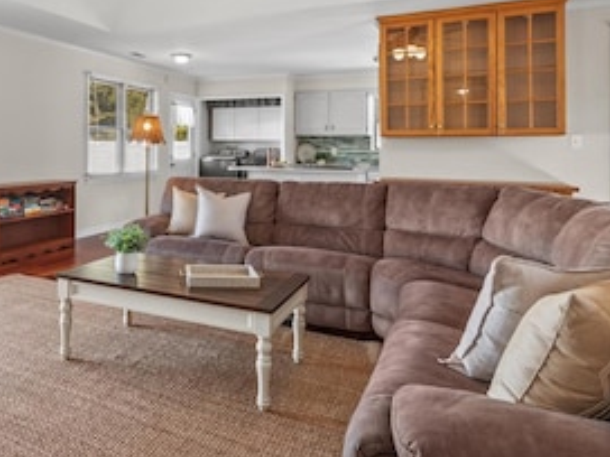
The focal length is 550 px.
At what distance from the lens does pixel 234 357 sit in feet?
10.2

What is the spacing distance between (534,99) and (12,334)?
4.31 m

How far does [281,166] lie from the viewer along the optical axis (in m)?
8.04

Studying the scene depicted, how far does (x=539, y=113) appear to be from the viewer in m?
4.90

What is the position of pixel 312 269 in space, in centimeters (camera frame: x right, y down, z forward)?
(-1, 24, 368)

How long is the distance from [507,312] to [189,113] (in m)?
7.62

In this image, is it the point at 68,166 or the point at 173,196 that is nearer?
the point at 173,196

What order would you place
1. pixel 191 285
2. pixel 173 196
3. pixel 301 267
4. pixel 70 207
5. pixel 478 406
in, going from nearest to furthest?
pixel 478 406 < pixel 191 285 < pixel 301 267 < pixel 173 196 < pixel 70 207

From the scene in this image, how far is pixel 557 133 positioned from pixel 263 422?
3.56 metres

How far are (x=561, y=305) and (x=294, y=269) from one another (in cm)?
219

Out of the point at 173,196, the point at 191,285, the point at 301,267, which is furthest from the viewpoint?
the point at 173,196

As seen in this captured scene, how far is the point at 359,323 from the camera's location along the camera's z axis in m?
3.68

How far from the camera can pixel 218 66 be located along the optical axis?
7514 mm

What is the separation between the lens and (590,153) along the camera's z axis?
5130mm

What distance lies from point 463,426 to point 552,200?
236 centimetres

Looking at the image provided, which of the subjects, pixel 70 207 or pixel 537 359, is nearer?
pixel 537 359

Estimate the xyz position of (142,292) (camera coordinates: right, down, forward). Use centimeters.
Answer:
(-81, 31, 260)

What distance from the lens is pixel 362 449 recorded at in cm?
150

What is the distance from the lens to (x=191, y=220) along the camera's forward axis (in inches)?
168

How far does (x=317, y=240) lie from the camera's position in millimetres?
4210

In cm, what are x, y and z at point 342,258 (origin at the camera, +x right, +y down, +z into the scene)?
(17, 17, 377)

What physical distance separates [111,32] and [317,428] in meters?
4.30
